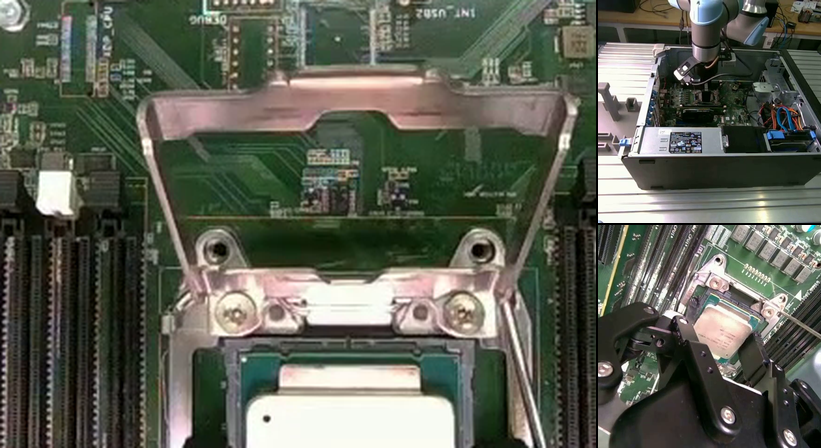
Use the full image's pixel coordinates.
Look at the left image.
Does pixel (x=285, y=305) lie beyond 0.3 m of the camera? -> No
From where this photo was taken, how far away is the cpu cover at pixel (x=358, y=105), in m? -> Close to 0.15 m.
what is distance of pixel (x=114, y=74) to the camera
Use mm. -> 160 mm or so.
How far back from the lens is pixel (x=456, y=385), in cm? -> 15 cm or so.
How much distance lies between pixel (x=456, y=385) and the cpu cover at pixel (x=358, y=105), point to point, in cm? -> Looks like 6 cm.
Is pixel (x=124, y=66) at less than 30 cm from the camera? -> Yes
